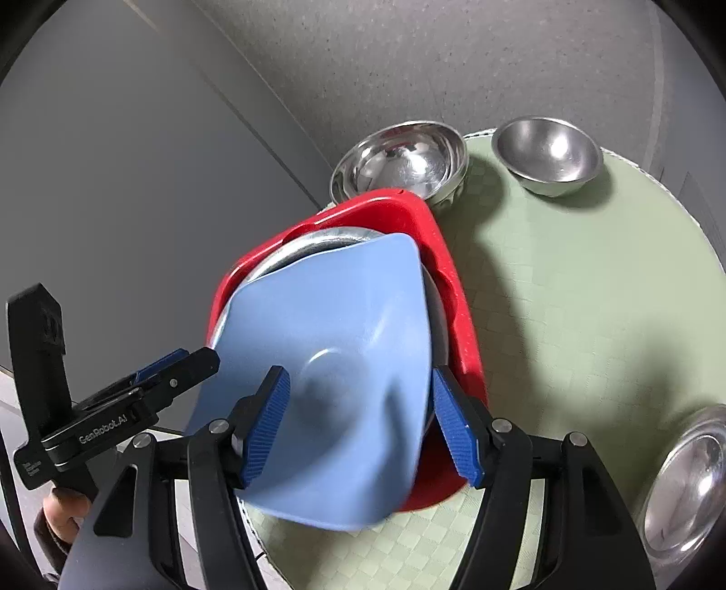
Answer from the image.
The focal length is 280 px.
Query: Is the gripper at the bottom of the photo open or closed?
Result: The gripper is open, with its two fingers spread apart.
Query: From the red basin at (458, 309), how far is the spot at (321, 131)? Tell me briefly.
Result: Close to 141.6 cm.
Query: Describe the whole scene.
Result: A robot gripper with blue finger pads reaches toward a blue dish stacked over a metal bowl and a red container. They rest on a pale green surface with a woven-looking pattern, with shiny metal bowls nearby. Grey surfaces fill the background, and part of a person's hand shows at the lower left.
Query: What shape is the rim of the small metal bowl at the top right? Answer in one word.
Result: Round
